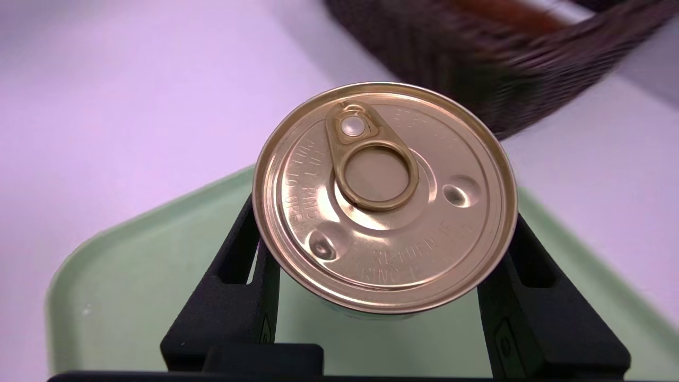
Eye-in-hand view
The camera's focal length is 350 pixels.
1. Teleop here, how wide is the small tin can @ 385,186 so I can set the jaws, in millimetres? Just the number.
68
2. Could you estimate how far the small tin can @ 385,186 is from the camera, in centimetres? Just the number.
9
